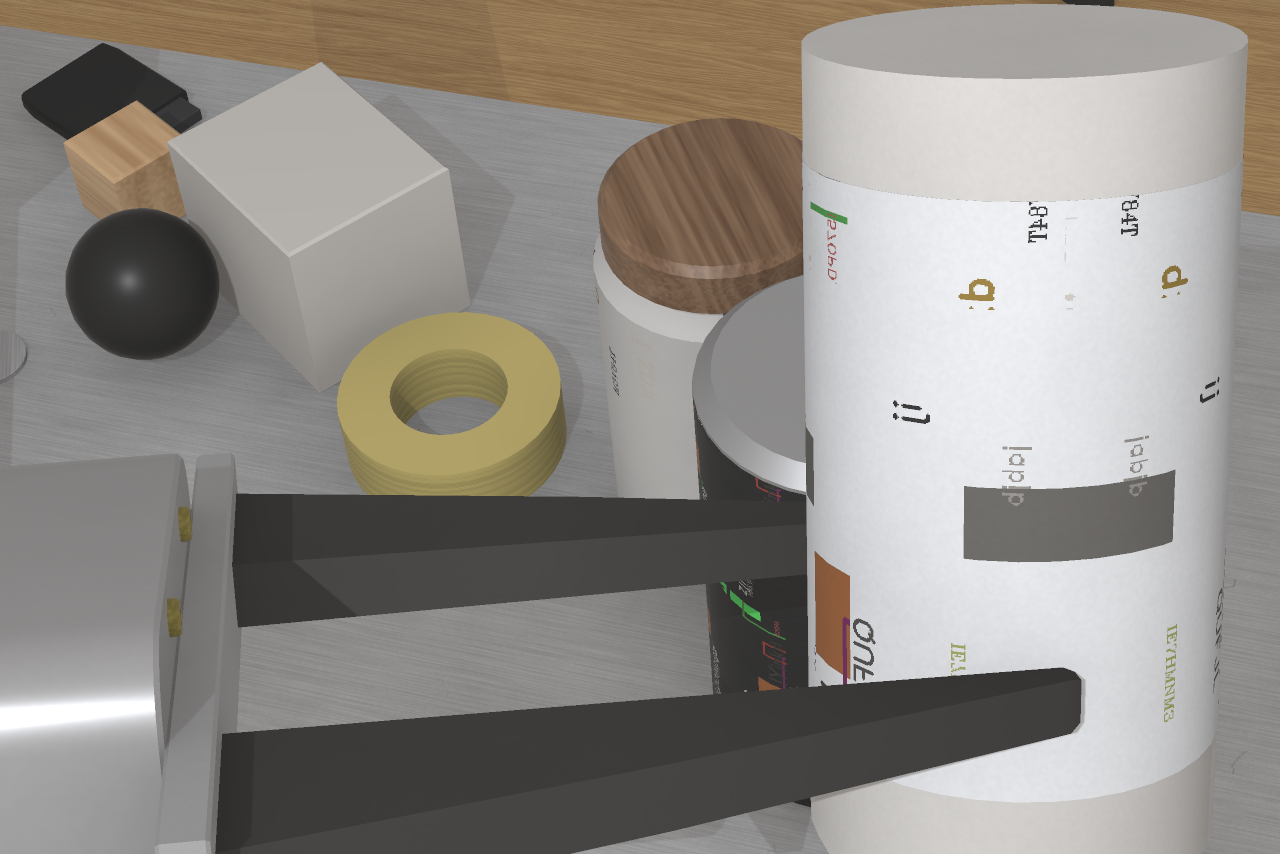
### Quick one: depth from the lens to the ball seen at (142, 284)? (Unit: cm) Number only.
66.5

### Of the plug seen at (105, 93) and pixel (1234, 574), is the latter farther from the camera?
No

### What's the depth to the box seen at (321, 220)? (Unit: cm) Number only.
65.1

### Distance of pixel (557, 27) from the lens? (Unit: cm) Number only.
197.6

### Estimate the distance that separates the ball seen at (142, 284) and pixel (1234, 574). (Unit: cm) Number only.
30.1

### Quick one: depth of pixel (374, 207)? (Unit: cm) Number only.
65.4

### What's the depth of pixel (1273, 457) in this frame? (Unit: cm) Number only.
64.4

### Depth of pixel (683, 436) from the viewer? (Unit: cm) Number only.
58.2

